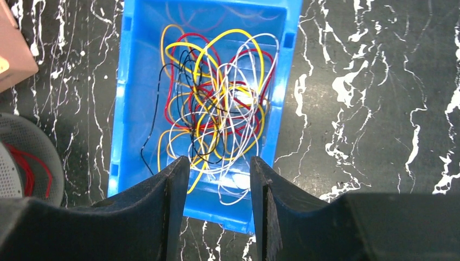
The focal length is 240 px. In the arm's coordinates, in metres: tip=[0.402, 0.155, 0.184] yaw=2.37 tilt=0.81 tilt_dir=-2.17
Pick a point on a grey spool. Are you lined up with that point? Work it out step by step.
Grey spool: at (21, 134)
Where the gripper would land if it went straight down: (244, 137)
Offset right in the image ≈ -0.349 m
Offset up in the image ≈ 0.001 m
Image right, in the arm's axes = (cos(yaw), sin(yaw)) = (cos(2.37), sin(2.37)) = (-0.717, 0.697)
Image up, in the arm's axes = (-sin(yaw), cos(yaw)) = (-0.697, -0.717)
Move = offset right * image right + offset up * image up = -0.349 * (-0.717, 0.697) + 0.001 * (-0.697, -0.717) = (0.250, -0.244) m
Goal = tip + move = (0.402, 0.155) + (0.250, -0.244) = (0.652, -0.089) m
Length of the move = sqrt(0.250^2 + (-0.244)^2) = 0.349 m
Lined up (within 0.02 m)? 0.349 >= 0.02, so no
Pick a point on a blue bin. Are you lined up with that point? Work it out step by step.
Blue bin: at (206, 17)
Where the gripper would land if it went straight down: (244, 137)
Offset right in the image ≈ -0.029 m
Offset up in the image ≈ 0.124 m
Image right, in the arm's axes = (cos(yaw), sin(yaw)) = (cos(2.37), sin(2.37)) = (-0.717, 0.697)
Image up, in the arm's axes = (-sin(yaw), cos(yaw)) = (-0.697, -0.717)
Move = offset right * image right + offset up * image up = -0.029 * (-0.717, 0.697) + 0.124 * (-0.697, -0.717) = (-0.066, -0.109) m
Goal = tip + move = (0.402, 0.155) + (-0.066, -0.109) = (0.336, 0.046) m
Length of the move = sqrt((-0.066)^2 + (-0.109)^2) = 0.127 m
Lined up (within 0.02 m)? 0.127 >= 0.02, so no
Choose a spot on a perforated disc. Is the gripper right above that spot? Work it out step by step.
Perforated disc: at (12, 190)
Where the gripper would land if it went straight down: (244, 137)
Offset right in the image ≈ -0.293 m
Offset up in the image ≈ -0.066 m
Image right, in the arm's axes = (cos(yaw), sin(yaw)) = (cos(2.37), sin(2.37)) = (-0.717, 0.697)
Image up, in the arm's axes = (-sin(yaw), cos(yaw)) = (-0.697, -0.717)
Move = offset right * image right + offset up * image up = -0.293 * (-0.717, 0.697) + (-0.066) * (-0.697, -0.717) = (0.256, -0.157) m
Goal = tip + move = (0.402, 0.155) + (0.256, -0.157) = (0.658, -0.002) m
Length of the move = sqrt(0.256^2 + (-0.157)^2) = 0.300 m
Lined up (within 0.02 m)? 0.300 >= 0.02, so no
